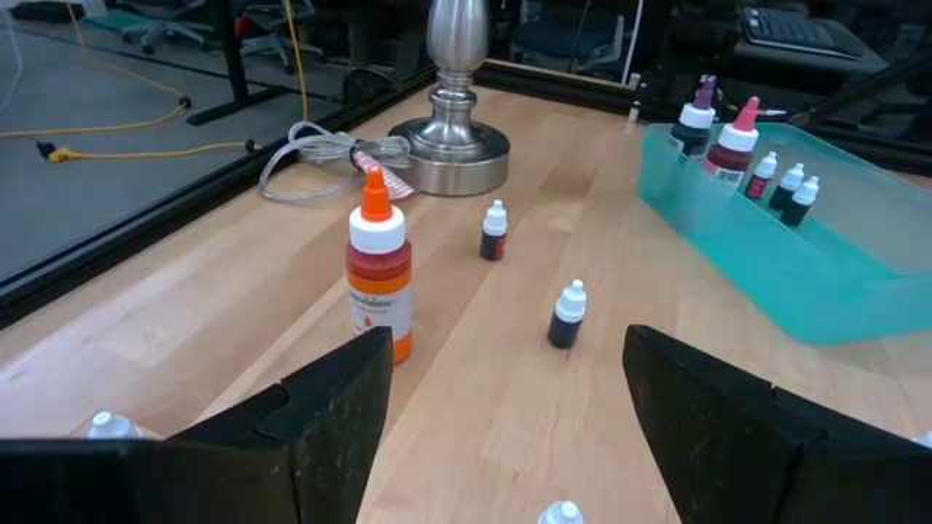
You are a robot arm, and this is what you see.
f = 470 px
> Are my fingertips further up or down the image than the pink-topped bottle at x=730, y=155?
down
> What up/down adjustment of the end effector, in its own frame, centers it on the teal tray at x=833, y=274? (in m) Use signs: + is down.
0.048
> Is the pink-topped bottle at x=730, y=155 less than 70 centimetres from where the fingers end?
yes
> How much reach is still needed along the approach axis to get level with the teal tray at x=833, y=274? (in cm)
17.8
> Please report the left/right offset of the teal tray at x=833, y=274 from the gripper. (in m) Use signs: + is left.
-0.217
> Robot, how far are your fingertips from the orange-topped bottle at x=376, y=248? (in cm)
13.9
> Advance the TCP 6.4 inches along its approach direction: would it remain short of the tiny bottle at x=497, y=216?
yes
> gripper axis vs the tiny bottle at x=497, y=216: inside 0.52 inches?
no
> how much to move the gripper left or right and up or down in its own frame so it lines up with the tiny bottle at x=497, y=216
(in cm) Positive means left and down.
(-0.9, 3.0)
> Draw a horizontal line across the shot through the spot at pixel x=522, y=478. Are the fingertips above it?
yes
